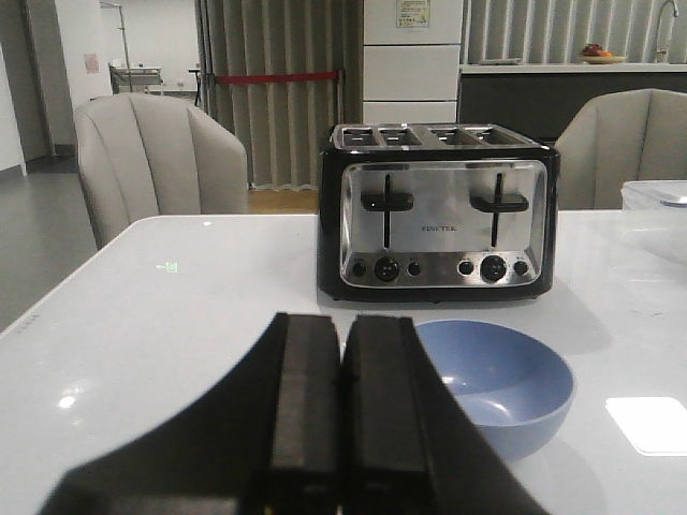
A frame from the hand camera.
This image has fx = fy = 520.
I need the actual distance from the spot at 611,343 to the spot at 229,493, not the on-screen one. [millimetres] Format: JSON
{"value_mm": 528}
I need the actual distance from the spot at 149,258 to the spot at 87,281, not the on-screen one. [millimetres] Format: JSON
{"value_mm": 95}
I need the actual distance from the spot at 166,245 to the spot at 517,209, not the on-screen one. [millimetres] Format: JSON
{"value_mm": 504}
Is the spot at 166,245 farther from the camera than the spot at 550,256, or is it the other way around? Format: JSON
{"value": "spot at 166,245"}
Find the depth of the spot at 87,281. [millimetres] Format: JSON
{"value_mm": 656}
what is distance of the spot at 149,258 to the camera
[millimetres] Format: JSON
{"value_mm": 734}
